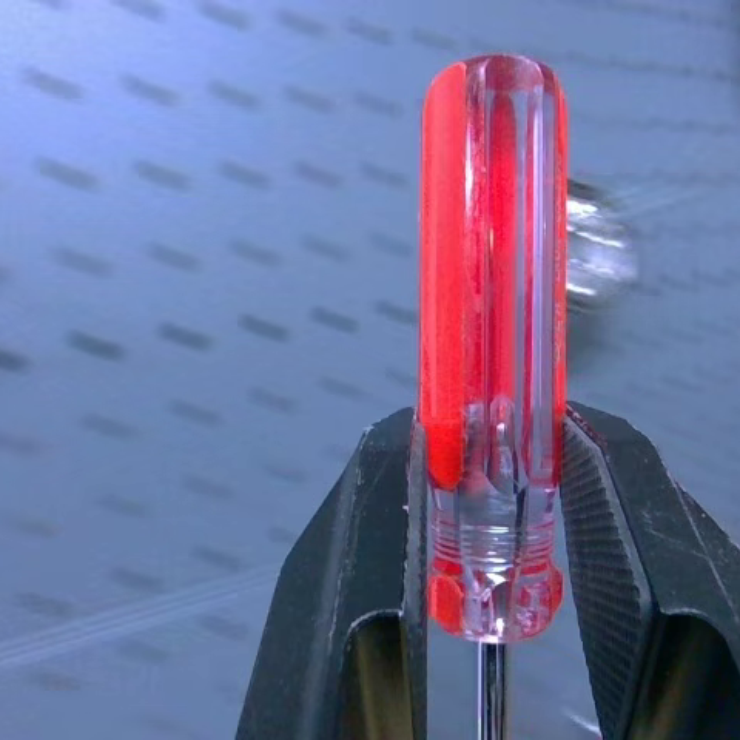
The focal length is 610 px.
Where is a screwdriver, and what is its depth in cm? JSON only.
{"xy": [494, 122], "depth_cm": 9.1}
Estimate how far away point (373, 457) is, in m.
0.081
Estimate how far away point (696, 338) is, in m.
0.319
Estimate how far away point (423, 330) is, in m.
0.099
